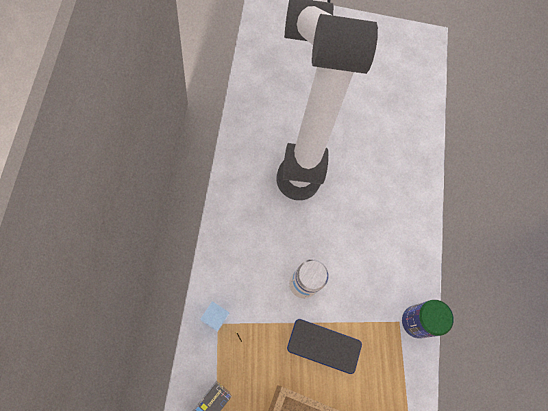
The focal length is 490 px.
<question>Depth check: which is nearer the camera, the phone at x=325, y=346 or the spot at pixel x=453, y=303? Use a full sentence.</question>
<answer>Between the phone at x=325, y=346 and the spot at pixel x=453, y=303, the lens is nearest to the phone at x=325, y=346.</answer>
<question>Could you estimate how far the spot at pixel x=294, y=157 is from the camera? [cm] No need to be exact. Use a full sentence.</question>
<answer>In camera coordinates, the spot at pixel x=294, y=157 has a depth of 105 centimetres.</answer>
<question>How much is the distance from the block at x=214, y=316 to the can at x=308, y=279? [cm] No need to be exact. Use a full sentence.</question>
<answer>Measured point to point, the block at x=214, y=316 and the can at x=308, y=279 are 22 centimetres apart.</answer>
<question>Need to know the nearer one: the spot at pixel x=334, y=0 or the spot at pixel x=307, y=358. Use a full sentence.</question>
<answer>Looking at the spot at pixel x=334, y=0 and the spot at pixel x=307, y=358, the camera sits closer to the spot at pixel x=307, y=358.</answer>
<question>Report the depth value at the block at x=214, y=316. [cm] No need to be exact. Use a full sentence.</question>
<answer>In this image, the depth of the block at x=214, y=316 is roughly 103 centimetres.</answer>
